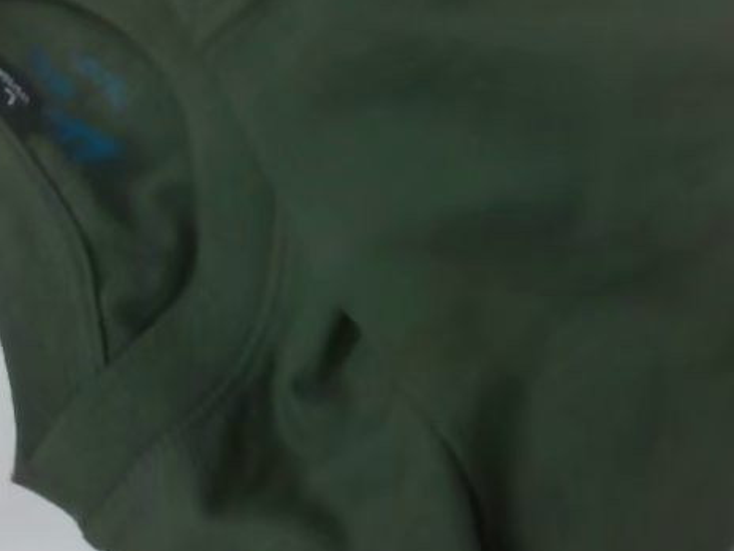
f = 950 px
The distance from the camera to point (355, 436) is 22 cm.
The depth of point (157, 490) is 22 cm.
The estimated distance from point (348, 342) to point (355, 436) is 2 cm.
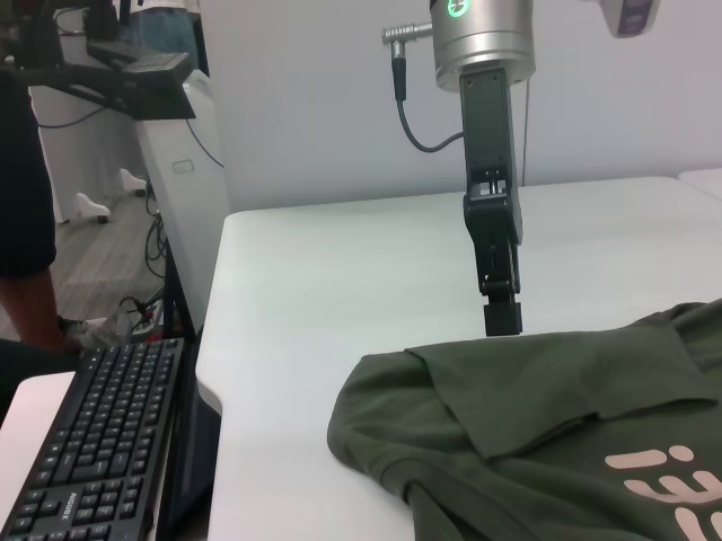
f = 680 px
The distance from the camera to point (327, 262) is 71 cm.
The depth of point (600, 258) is 68 cm.
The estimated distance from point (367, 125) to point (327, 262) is 23 cm.
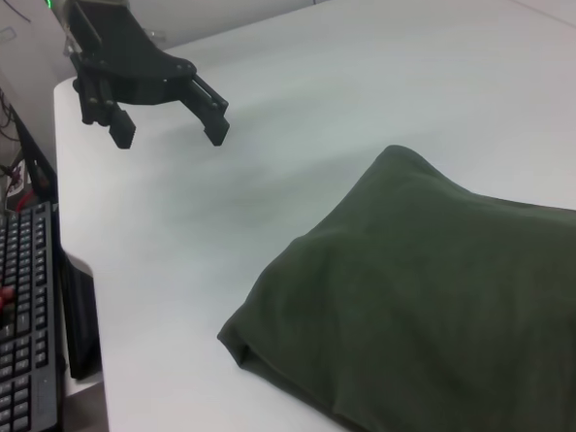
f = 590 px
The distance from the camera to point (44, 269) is 79 cm.
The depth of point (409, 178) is 48 cm.
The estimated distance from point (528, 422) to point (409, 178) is 22 cm.
